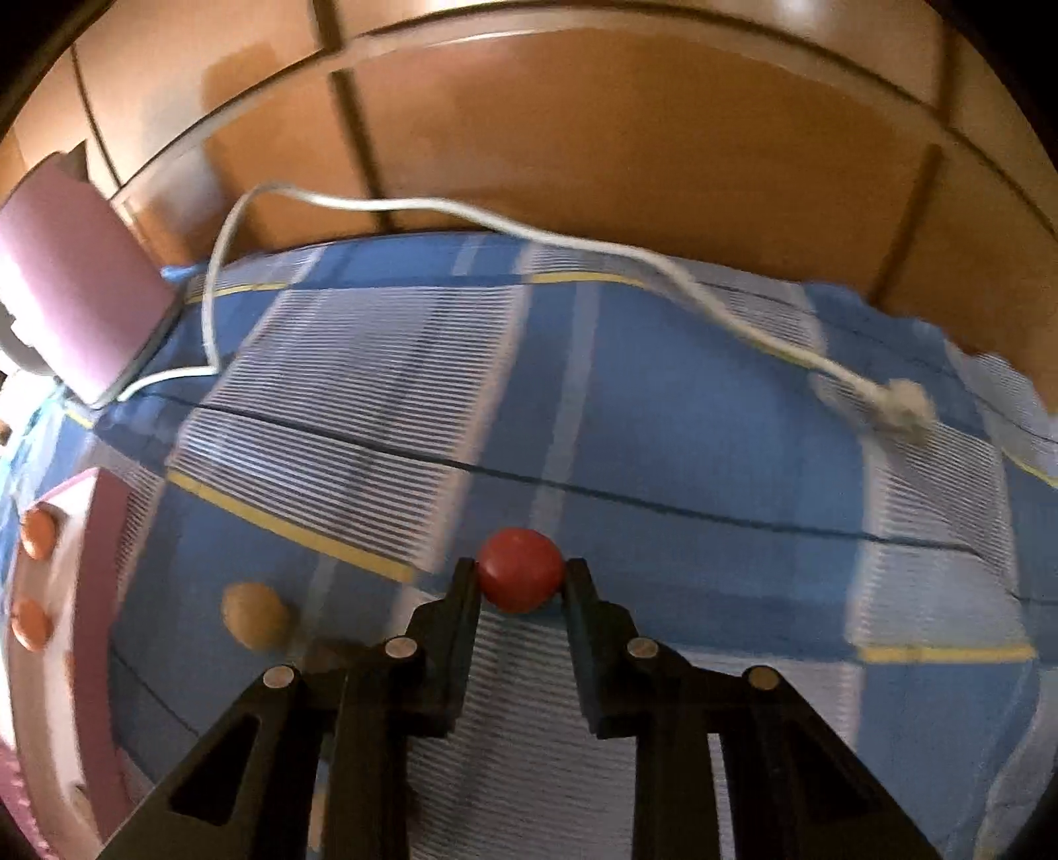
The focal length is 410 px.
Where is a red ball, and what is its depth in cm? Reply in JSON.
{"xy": [520, 565], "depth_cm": 10.8}
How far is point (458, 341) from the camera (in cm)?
19.2
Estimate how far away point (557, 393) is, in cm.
17.1
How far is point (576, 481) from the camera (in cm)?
15.0
